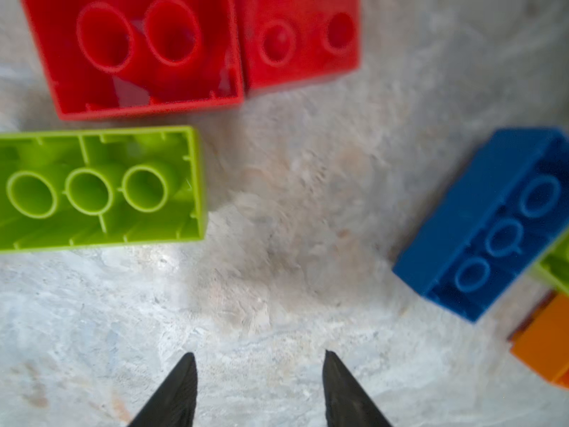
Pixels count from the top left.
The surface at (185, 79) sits 7.6 cm from the camera.
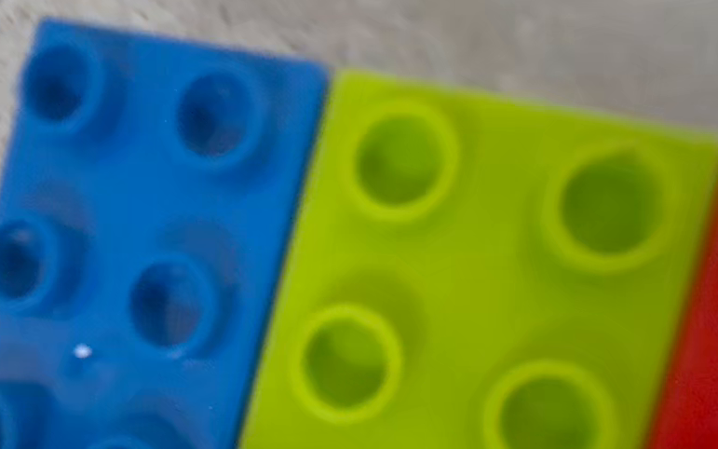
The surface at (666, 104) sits 9.6 cm from the camera.
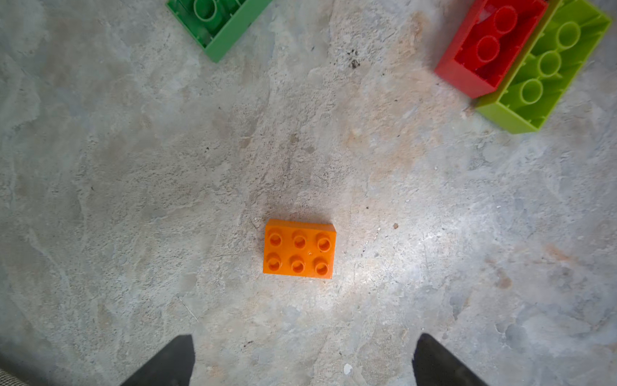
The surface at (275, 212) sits 17.6 cm from the camera.
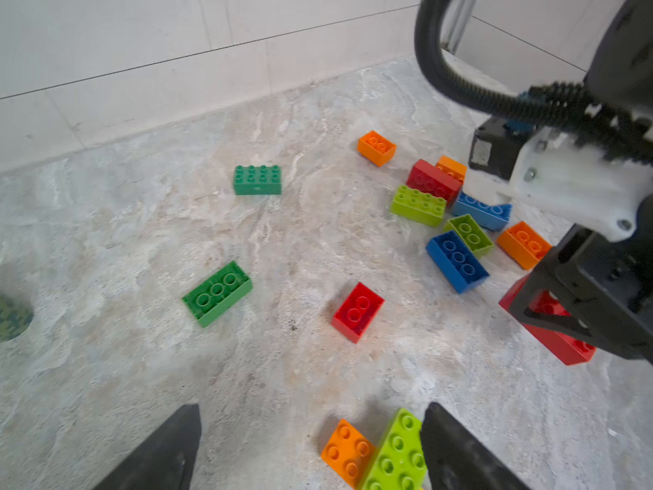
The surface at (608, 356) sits 28.0 cm from the camera.
